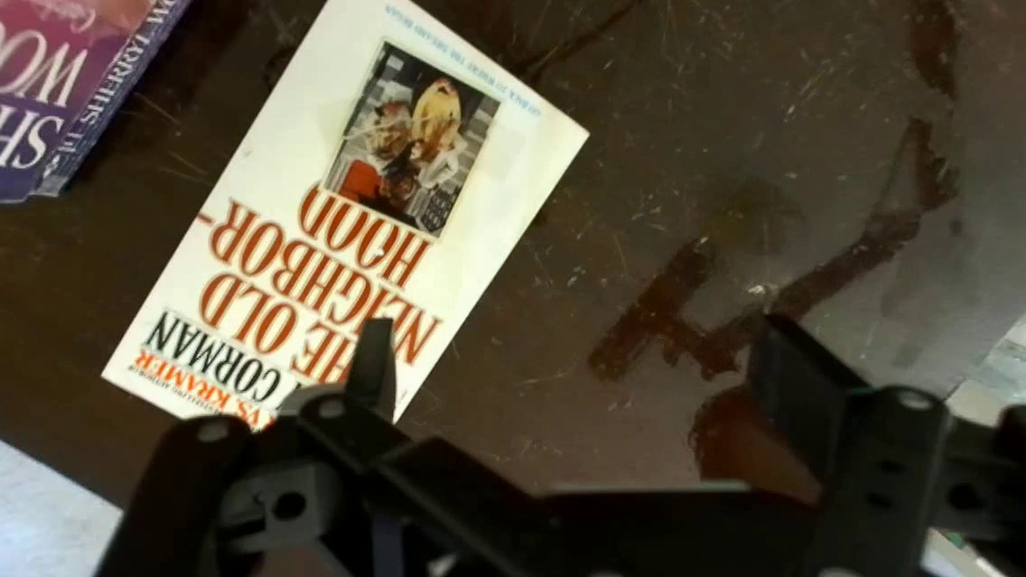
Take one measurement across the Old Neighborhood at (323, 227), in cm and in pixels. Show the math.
Actual size ≈ 11.2 cm
Endpoints: (226, 168), (466, 315)
Size in the image = sqrt((466 - 226)^2 + (315 - 168)^2) = 281 px
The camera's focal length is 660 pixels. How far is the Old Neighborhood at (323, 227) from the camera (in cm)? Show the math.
Distance = focal length * actual size / size in the image = 660 * 11.2 / 281 = 26.3 cm
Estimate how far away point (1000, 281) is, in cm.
31.3
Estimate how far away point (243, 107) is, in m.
0.252
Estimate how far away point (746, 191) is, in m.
0.286
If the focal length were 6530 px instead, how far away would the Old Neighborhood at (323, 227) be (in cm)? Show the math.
Distance = focal length * actual size / size in the image = 6530 * 11.2 / 281 = 260.3 cm
